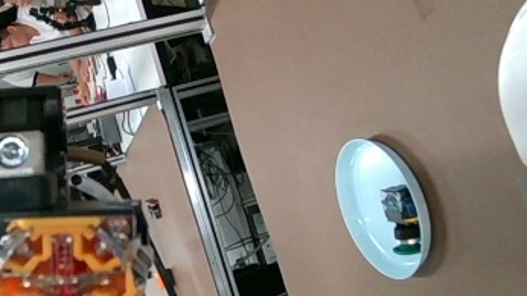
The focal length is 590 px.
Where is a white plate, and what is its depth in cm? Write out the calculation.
Pixel: (370, 167)
Endpoints: (361, 139), (406, 276)
Span in pixels = √((406 − 361)² + (276 − 139)²) = 144 px
Physical span ≈ 18.1 cm
Depth = focal length × physical span / span in pixels = 590 × 18.1 / 144 = 74.2 cm
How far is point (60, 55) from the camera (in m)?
1.226
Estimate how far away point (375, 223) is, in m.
0.788
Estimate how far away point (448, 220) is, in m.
0.652
